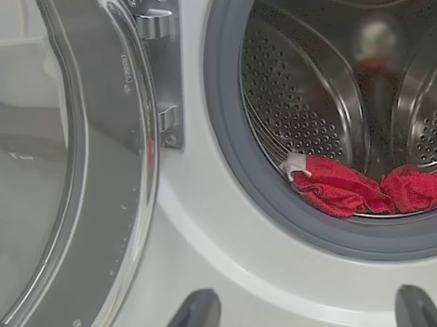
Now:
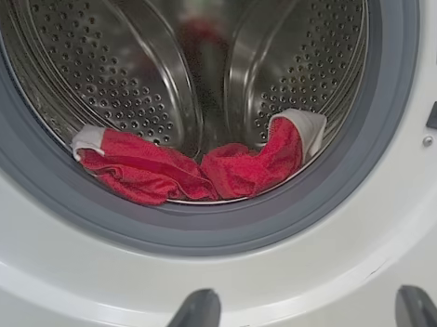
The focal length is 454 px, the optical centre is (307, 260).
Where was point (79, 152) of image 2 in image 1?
[292, 174]
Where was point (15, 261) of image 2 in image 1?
[239, 260]
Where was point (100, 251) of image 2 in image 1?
[303, 254]
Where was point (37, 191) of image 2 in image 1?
[263, 204]
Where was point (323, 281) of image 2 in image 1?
out of view
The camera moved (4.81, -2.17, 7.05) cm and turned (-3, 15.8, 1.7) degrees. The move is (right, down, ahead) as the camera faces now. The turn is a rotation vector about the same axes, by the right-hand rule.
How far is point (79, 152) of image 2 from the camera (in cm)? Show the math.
Same point in image 1: (292, 174)
Lens distortion: small
Without the rotation = (292, 174) rotated by (3, -15.8, -1.7) degrees = (158, 146)
Shift in x = 158 - 79 = 79 px
Pixels from centre = 158 - 307 = -149 px
Depth = (focal length · move right - pixels from centre · move ahead) / shift = (454 · 4.81 - (-149) · 7.05) / 79 = (2183.74 - (-1050.45)) / 79 = 3234.19 / 79 = 40.9 cm
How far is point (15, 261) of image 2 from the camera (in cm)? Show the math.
Same point in image 1: (239, 260)
Lens distortion: too large to triangulate
Estimated depth ≈ 39.3 cm
